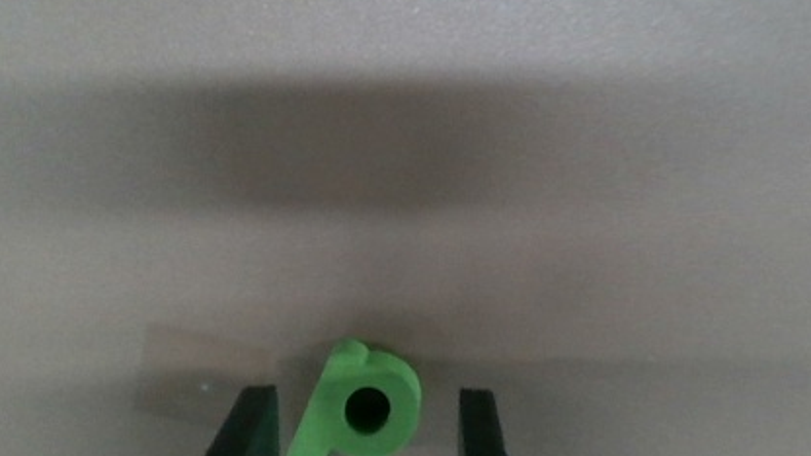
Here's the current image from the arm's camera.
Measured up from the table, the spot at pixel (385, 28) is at 0.00 m.
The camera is 0.17 m above the table.
